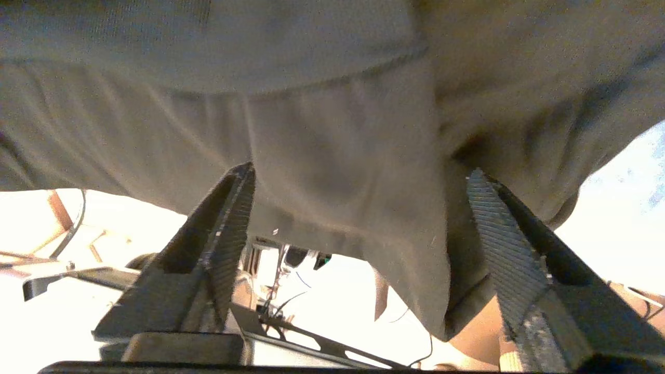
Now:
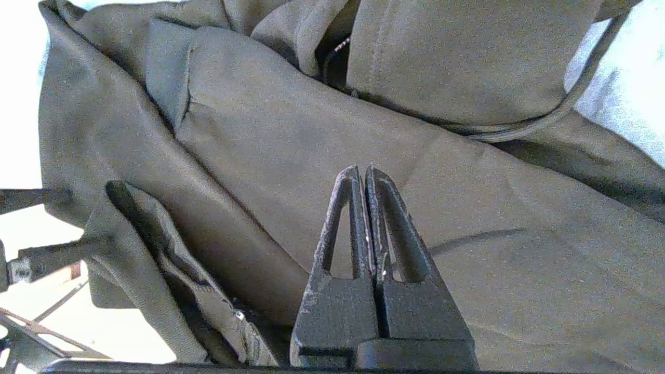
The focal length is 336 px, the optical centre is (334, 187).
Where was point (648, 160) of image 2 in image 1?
out of view
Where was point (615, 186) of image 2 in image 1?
out of view
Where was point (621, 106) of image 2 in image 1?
out of view
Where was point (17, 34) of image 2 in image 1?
out of view
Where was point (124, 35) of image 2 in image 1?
out of view
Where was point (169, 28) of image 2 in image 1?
out of view
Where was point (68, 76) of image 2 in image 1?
out of view
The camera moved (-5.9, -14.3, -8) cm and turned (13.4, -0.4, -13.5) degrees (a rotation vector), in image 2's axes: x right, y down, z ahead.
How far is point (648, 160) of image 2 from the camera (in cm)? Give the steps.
Same point in image 1: out of view, so can't triangulate
Depth: about 19.5 cm
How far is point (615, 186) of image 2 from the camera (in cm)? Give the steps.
Same point in image 1: out of view, so can't triangulate
Depth: about 20.4 cm
